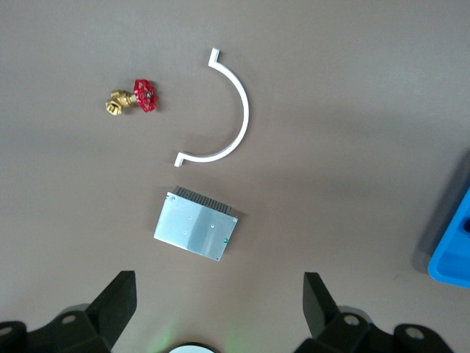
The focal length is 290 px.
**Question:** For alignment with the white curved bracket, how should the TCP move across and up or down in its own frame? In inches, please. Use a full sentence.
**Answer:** Relative to where the gripper currently aims, the white curved bracket lies 0.9 in to the left and 8.3 in up.

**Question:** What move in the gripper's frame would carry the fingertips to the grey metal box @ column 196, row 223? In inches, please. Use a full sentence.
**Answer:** The hand-frame displacement from the fingertips to the grey metal box @ column 196, row 223 is 2.5 in to the left, 1.8 in down and 13.3 in forward.

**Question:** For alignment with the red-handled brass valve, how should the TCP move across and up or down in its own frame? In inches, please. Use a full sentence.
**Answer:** Relative to where the gripper currently aims, the red-handled brass valve lies 5.2 in to the left and 6.5 in up.

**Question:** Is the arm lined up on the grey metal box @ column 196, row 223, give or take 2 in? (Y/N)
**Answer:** N

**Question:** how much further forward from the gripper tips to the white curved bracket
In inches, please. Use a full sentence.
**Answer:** Looking down the gripper's axis, the fingertips are behind the white curved bracket by 11.2 in.

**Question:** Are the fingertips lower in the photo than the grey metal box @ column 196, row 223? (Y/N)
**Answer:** Y.

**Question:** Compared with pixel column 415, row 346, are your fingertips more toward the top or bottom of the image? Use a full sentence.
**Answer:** The fingertips are nearer the top of the image than pixel column 415, row 346.

